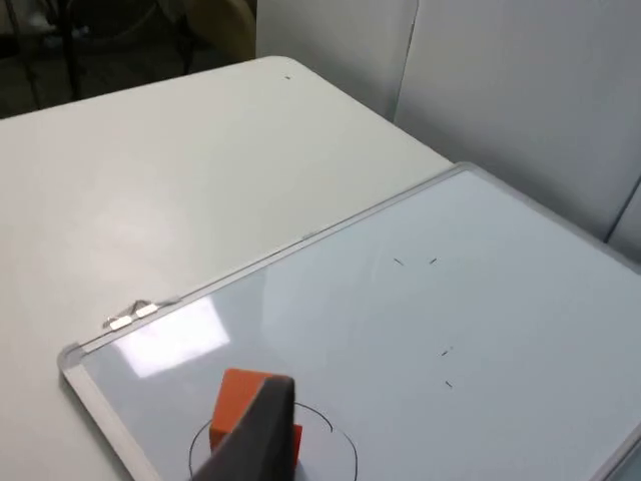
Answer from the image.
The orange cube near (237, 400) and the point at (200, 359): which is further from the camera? the point at (200, 359)
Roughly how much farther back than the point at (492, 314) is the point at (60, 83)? about 1650mm
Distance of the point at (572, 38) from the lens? about 725mm
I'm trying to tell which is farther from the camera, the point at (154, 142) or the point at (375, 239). the point at (154, 142)
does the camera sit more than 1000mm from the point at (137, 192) no
